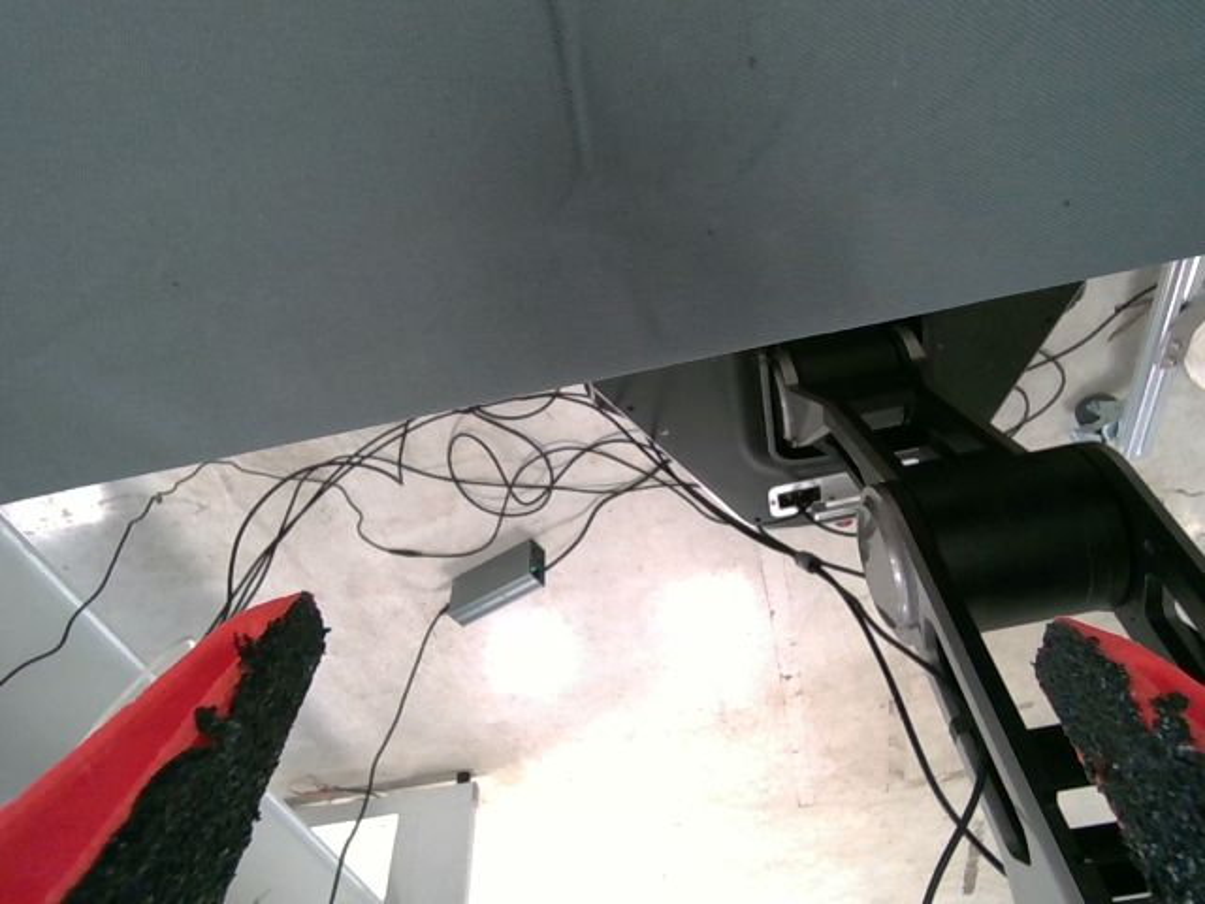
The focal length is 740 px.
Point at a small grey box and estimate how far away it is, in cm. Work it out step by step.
Pixel: (499, 586)
Edges: (446, 607), (545, 557)
Apparent size = sqrt((545 - 446)**2 + (607 - 557)**2) = 111 px
Physical size ~ 20.7 cm
Distance = focal length * physical size / apparent size = 740 * 20.7 / 111 = 138.0 cm
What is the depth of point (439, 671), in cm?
150.3
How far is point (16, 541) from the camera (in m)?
1.294
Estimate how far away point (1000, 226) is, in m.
0.214
